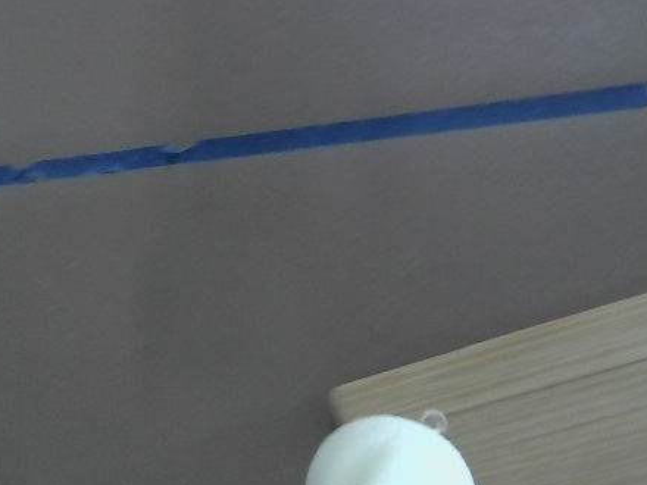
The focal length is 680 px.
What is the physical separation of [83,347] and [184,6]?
158 mm

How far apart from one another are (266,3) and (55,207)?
0.131 meters

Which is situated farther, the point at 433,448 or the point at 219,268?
the point at 219,268

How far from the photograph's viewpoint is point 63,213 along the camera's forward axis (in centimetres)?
30.3

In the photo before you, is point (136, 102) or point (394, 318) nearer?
point (394, 318)

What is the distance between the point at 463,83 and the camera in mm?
273

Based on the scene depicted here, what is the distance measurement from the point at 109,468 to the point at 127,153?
13.1cm

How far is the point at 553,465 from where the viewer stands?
0.224 meters

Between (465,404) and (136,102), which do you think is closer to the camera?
(465,404)

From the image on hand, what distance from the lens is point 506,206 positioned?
0.259 meters

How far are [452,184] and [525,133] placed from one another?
3.5cm

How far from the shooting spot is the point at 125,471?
274mm

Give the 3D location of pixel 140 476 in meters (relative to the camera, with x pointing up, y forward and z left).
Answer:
(-0.092, 0.272, 0.072)

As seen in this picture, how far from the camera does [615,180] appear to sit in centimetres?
25.2

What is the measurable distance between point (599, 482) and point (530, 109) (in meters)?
0.137

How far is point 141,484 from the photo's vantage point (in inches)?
10.69

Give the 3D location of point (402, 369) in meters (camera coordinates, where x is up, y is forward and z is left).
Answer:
(-0.045, 0.242, -0.028)

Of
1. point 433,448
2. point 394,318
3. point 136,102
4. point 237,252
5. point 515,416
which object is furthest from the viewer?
point 136,102

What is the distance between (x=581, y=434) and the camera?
0.224 meters

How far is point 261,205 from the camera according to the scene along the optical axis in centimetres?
28.2

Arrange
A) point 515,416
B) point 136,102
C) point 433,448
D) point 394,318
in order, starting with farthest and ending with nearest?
point 136,102, point 394,318, point 515,416, point 433,448

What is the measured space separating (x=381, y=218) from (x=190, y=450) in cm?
11.7

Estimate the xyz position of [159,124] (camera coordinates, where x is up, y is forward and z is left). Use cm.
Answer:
(5.3, 30.1, 7.3)
